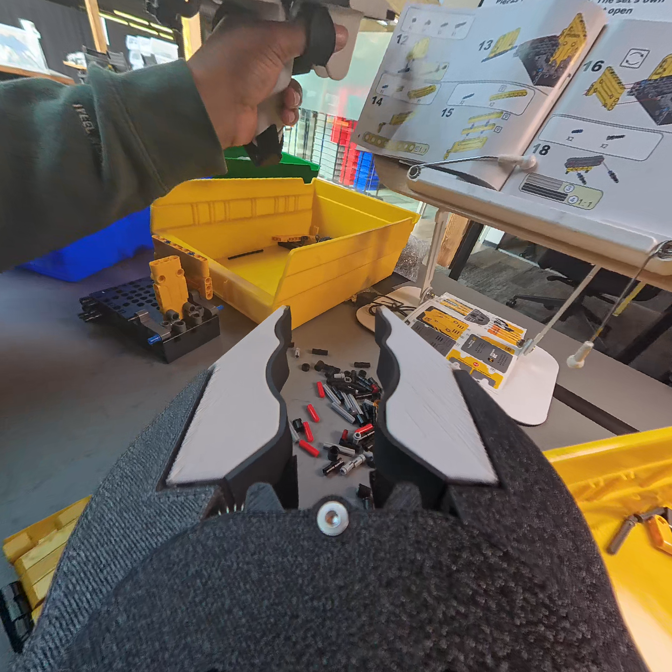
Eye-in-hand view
Of pixel (497, 74) and pixel (615, 326), the one farther from the camera is pixel (615, 326).
Of the two, pixel (630, 132) and pixel (199, 413), the one nearest the camera is pixel (199, 413).
The distance from the camera to pixel (51, 319) is twenty-six centimetres.
Measured in 3D, the distance from pixel (623, 184) to pixel (284, 95) is twenty-eight centimetres.
